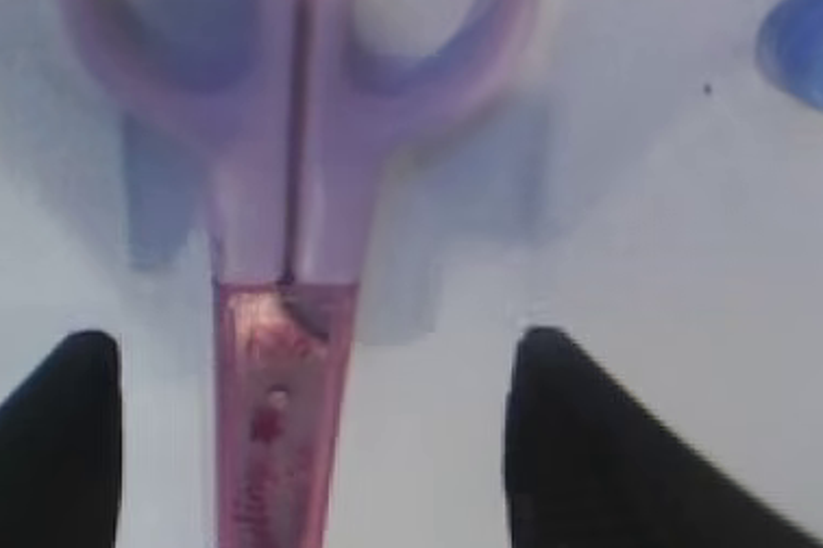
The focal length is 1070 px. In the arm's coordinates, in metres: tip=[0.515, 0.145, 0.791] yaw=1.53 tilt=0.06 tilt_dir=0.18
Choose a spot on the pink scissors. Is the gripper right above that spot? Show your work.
Pink scissors: pixel (290, 225)
Where the gripper would land: (314, 332)
Error right in the image ~ -0.004 m
Error up in the image ~ 0.015 m
Image right, in the arm's axes = (cos(yaw), sin(yaw)) = (cos(1.53), sin(1.53)) = (0.041, 0.999)
Image up, in the arm's axes = (-sin(yaw), cos(yaw)) = (-0.999, 0.041)
Move = error right * image right + error up * image up = -0.004 * (0.041, 0.999) + 0.015 * (-0.999, 0.041) = (-0.015, -0.003) m
Goal = tip + move = (0.515, 0.145) + (-0.015, -0.003) = (0.500, 0.142) m
Length of the move = sqrt((-0.015)**2 + (-0.003)**2) = 0.015 m
Lined up (within 0.02 m)? 0.015 < 0.02, so yes
